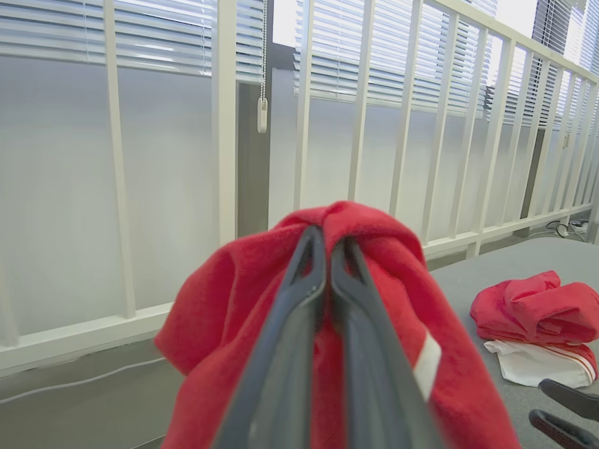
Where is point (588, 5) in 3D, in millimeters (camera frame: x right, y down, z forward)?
(1635, -1247, 1719)

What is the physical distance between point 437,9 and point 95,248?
1.202 meters

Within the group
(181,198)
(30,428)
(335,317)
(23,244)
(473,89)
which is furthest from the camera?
(473,89)

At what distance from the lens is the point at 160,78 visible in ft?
2.647

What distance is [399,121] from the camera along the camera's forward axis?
1152mm

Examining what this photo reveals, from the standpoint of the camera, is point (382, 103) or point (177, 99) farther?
point (382, 103)

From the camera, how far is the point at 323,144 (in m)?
1.055

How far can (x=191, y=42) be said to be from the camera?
713mm

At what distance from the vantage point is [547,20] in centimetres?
154.2

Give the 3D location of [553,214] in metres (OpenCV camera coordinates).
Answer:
(1.601, -0.062, 2.016)

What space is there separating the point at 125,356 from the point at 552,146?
7.335 feet

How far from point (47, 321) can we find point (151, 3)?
0.745m

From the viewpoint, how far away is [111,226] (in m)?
0.836

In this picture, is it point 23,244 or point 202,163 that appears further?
point 202,163

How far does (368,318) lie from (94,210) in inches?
35.22

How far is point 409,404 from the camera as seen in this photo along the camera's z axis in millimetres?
53

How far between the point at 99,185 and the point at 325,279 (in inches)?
33.80

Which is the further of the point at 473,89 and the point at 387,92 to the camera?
the point at 473,89

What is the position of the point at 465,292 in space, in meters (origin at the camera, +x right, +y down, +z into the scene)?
(0.323, 0.132, 0.641)

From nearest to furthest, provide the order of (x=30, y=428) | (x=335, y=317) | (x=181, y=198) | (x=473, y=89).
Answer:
1. (x=335, y=317)
2. (x=30, y=428)
3. (x=181, y=198)
4. (x=473, y=89)

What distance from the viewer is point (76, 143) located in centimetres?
75.1

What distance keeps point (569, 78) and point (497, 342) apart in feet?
5.988

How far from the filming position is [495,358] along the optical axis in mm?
462
